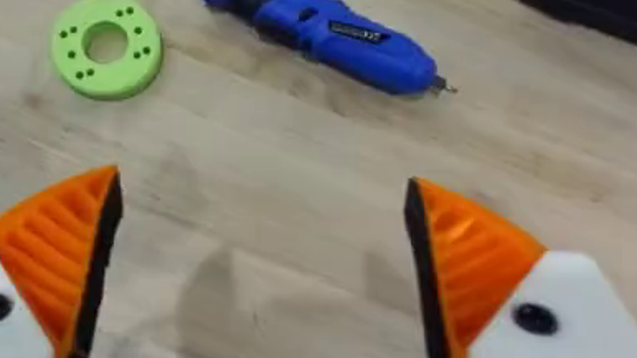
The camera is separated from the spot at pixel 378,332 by 49.2 centimeters.
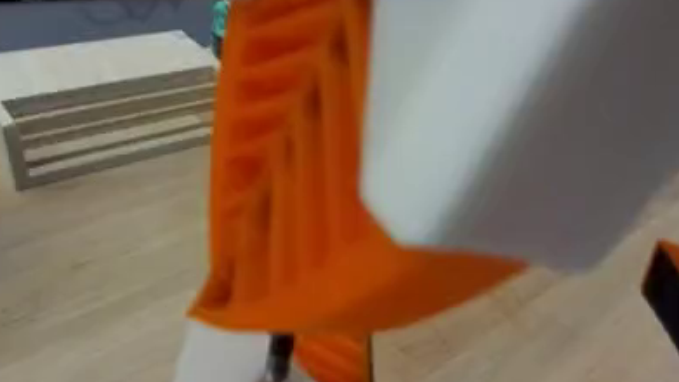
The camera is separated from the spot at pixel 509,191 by 7.3 centimeters.
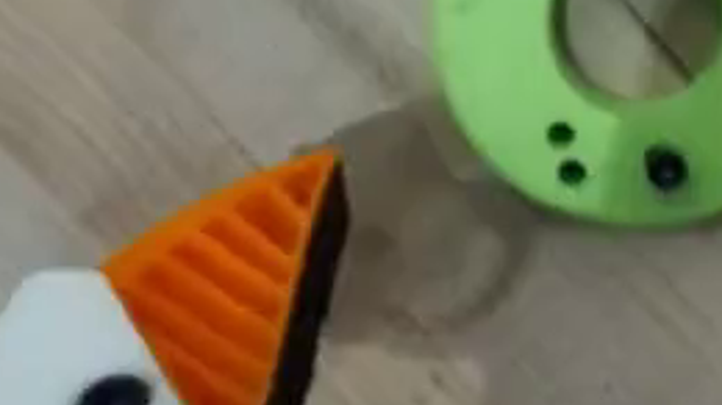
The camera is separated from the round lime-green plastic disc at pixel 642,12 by 22.2 centimeters.
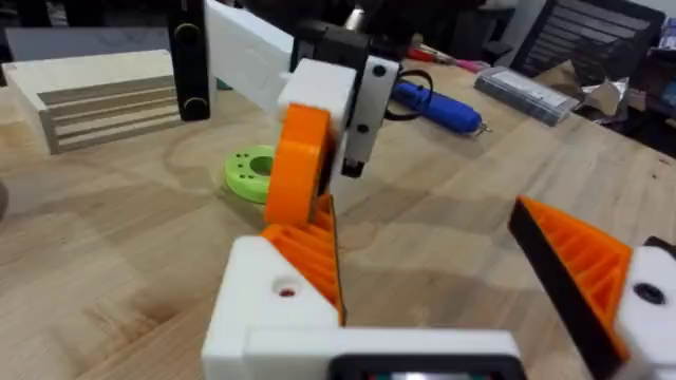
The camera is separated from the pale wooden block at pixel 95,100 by 42.3 centimeters.
